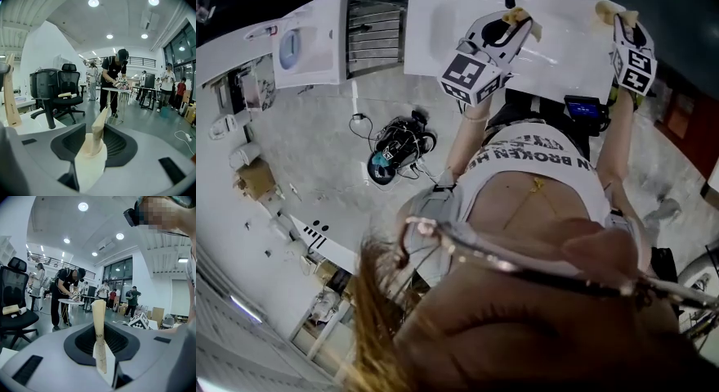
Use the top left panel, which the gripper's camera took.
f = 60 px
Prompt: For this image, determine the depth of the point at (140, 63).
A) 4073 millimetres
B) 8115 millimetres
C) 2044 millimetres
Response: A)

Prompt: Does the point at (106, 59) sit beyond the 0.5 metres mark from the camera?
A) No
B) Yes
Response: B)

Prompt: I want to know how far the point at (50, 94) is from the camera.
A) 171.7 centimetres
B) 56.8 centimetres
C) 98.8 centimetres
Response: C)

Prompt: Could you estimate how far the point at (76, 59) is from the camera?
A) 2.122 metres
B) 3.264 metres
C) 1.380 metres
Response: B)

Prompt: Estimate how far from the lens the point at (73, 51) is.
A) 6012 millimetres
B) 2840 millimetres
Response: B)

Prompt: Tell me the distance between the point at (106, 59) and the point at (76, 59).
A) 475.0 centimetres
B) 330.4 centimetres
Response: B)

